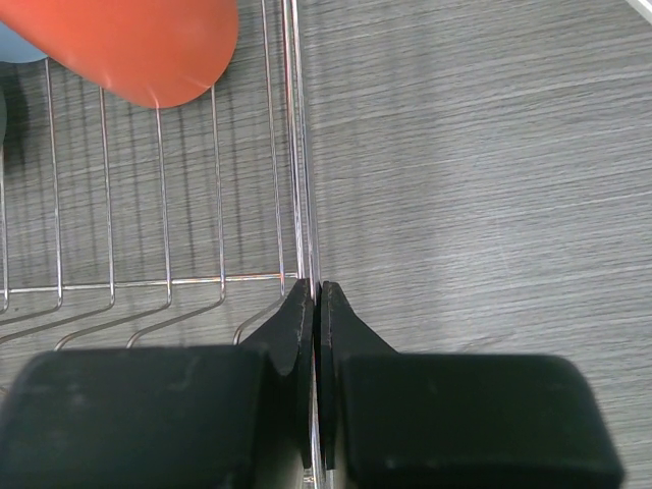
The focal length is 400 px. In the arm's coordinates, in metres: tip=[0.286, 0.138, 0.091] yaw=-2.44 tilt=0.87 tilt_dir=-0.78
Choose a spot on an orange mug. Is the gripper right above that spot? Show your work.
Orange mug: pixel (143, 41)
Where the gripper would land: (336, 274)
Gap right in the picture: about -0.070 m
Gap up in the picture: about 0.096 m
Picture right, in the arm's axes = (cos(yaw), sin(yaw)) = (cos(-2.44), sin(-2.44)) = (-0.764, -0.645)
Picture up, in the arm's axes = (-sin(yaw), cos(yaw)) = (0.645, -0.764)
Move = gap right * picture right + gap up * picture up = -0.070 * (-0.764, -0.645) + 0.096 * (0.645, -0.764) = (0.115, -0.028) m
Target = tip + move = (0.286, 0.138) + (0.115, -0.028) = (0.401, 0.110) m
Length of the move = sqrt(0.115^2 + (-0.028)^2) = 0.118 m
Lined up (within 0.02 m)? 0.118 >= 0.02, so no
